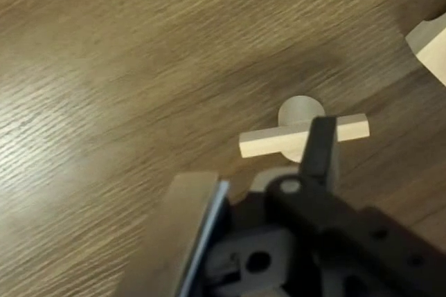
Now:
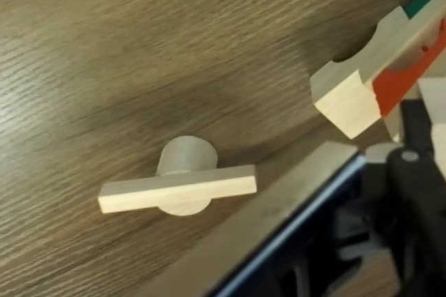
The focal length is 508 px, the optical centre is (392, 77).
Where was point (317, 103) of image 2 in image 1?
[418, 54]
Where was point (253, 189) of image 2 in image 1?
[367, 133]
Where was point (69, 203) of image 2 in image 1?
[200, 161]
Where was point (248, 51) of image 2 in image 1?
[353, 16]
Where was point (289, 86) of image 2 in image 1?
[387, 46]
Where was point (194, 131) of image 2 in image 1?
[305, 91]
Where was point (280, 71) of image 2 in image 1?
[380, 33]
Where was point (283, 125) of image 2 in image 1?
[381, 83]
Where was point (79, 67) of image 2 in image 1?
[214, 36]
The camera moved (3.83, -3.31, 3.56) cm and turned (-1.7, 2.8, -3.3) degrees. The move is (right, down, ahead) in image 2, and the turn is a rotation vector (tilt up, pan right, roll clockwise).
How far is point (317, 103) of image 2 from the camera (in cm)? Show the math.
Match in image 1: (418, 54)
Lens distortion: small
With the camera's turn undone = (418, 54) rotated by (1.7, -2.8, 3.3) degrees = (395, 40)
Shift in x = 395 − 317 = 78 px
Pixels from centre = 395 − 392 = 3 px
Depth = (focal length × move right − pixels from centre × move ahead) ÷ shift = (508 × 3.83 − 3 × 3.56) ÷ 78 = (1945.64 − 10.68) ÷ 78 = 1934.96 ÷ 78 = 24.8 cm
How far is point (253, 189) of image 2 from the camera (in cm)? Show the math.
Match in image 1: (367, 133)
Lens distortion: small
With the camera's turn undone = (367, 133) rotated by (1.7, -2.8, 3.3) degrees = (339, 116)
Shift in x = 339 − 253 = 86 px
Pixels from centre = 339 − 392 = -53 px
Depth = (focal length × move right − pixels from centre × move ahead) ÷ shift = (508 × 3.83 − (-53) × 3.56) ÷ 86 = (1945.64 − (-188.68)) ÷ 86 = 2134.32 ÷ 86 = 24.8 cm
